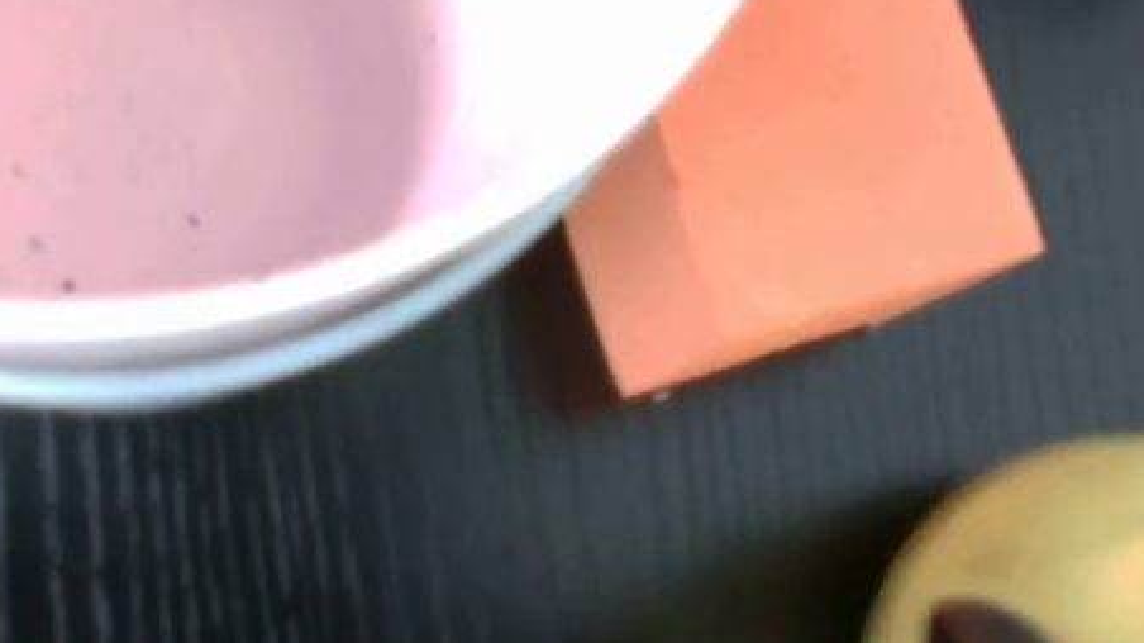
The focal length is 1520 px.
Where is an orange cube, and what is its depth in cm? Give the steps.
Pixel: (806, 168)
Opposite edges: (566, 240), (991, 88)
Apparent size = sqrt((991 - 566)^2 + (240 - 88)^2) = 451 px
Physical size ≈ 4.6 cm
Distance = focal length * physical size / apparent size = 1520 * 4.6 / 451 = 15.5 cm
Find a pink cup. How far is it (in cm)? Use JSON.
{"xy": [148, 44], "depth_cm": 15.4}
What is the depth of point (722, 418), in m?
0.176
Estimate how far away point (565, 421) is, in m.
0.171
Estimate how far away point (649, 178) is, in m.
0.146
